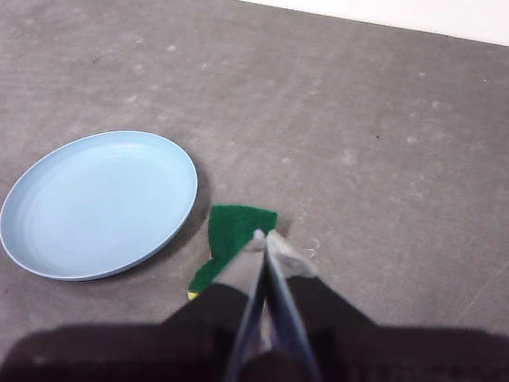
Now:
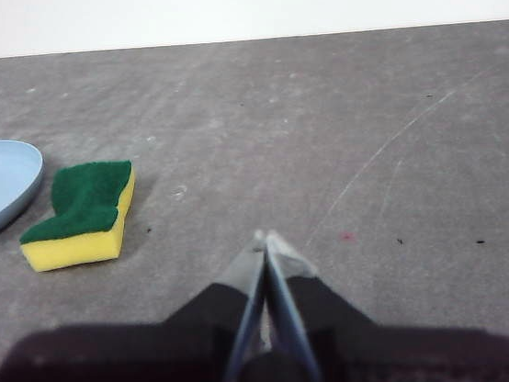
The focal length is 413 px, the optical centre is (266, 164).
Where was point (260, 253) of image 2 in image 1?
on the gripper
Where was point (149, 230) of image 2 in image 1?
hidden
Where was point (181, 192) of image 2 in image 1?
[314, 248]
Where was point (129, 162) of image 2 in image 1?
[274, 213]
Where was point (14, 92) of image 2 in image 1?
[155, 45]
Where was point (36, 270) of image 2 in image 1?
hidden
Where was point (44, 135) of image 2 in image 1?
[188, 123]
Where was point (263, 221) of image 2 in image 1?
[389, 314]
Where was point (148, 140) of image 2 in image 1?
[284, 161]
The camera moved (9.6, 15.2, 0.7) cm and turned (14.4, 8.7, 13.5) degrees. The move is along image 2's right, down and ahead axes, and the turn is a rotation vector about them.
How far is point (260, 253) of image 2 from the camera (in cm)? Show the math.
In image 1: it moves with the camera, so can't triangulate
Estimated depth ≈ 11.3 cm
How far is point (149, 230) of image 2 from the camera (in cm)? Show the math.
In image 1: hidden, so can't triangulate
Estimated depth ≈ 34.0 cm
